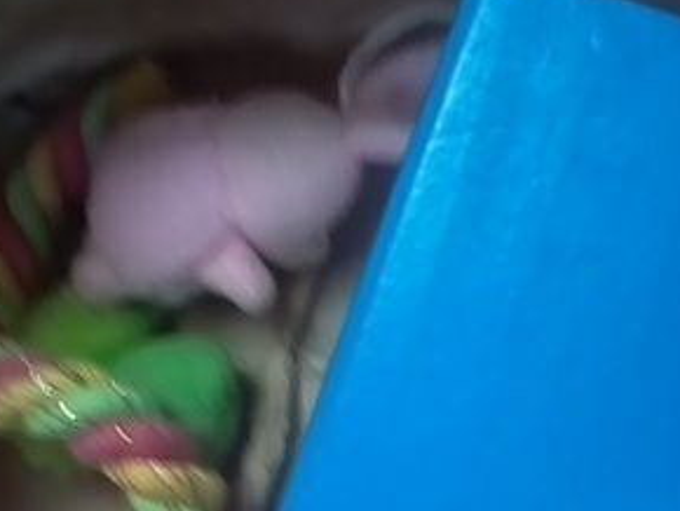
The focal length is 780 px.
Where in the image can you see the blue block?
(563, 416)

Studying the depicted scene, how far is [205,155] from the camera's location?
16.2 cm

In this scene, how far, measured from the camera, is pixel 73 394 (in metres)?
0.148

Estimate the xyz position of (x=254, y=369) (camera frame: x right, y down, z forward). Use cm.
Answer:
(-2.1, 2.8, 19.0)

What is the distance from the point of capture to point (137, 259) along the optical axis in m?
0.166

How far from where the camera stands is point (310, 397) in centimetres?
18.9

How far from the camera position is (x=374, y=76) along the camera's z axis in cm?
16.7

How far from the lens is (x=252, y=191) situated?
0.159m

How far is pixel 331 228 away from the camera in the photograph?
0.538 ft

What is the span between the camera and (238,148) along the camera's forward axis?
0.530 feet
